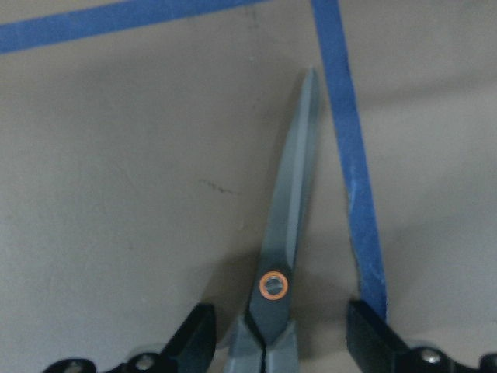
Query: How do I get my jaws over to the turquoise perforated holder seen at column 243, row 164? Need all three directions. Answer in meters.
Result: I can't spot any turquoise perforated holder.
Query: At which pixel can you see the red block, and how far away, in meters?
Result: I don't see a red block.
Query: Do you have the scissors in sight?
Result: yes
